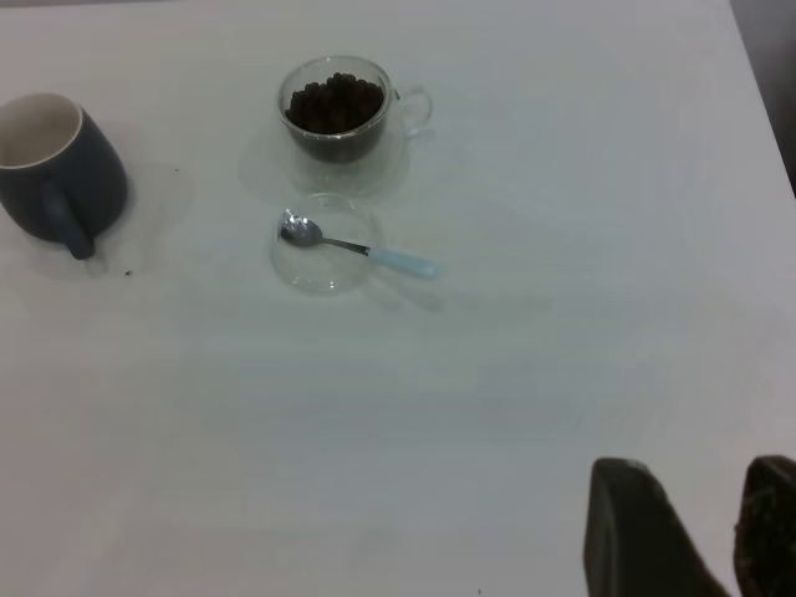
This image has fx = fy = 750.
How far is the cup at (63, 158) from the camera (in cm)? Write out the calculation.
True span ≈ 11.3 cm
Edges: (63, 97), (63, 243)
Apparent span = 243 − 97 = 146 px
Depth = focal length × true span / apparent span = 750 × 11.3 / 146 = 58.0 cm
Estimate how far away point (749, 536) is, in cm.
12.5
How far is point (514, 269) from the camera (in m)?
0.560
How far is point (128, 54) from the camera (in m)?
0.709
